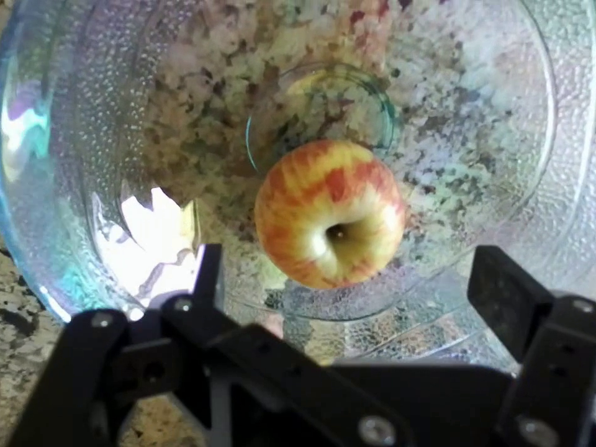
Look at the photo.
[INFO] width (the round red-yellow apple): 8cm
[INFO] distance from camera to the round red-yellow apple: 23cm
